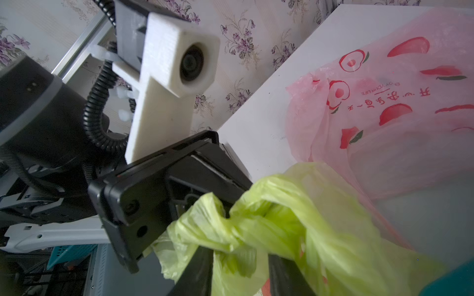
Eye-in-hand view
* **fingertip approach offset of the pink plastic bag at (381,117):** 0.25 m
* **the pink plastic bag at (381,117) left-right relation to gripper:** Right
